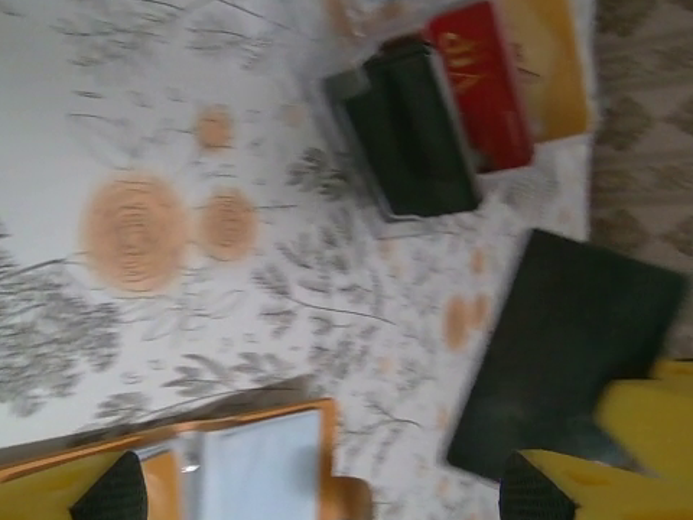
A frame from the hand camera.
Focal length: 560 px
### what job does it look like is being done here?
it looks like cards are being sorted or moved in or out of a holder.

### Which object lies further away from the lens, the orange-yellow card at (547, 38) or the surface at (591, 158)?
surface at (591, 158)

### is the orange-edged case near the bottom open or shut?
it looks open

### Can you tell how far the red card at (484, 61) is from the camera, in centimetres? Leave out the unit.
25.5

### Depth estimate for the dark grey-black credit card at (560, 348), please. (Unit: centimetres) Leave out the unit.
18.3

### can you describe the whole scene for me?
a white surface with a grey leafy pattern and orange-tan circles has several cards on it, including dark, red and yellow ones grouped near the top. another dark rectangular card is off to the right by a yellow object, and an orange-edged case sits at the bottom. yellow and black gripper fingers poke in at the bottom corners, and the picture is a bit blurry.

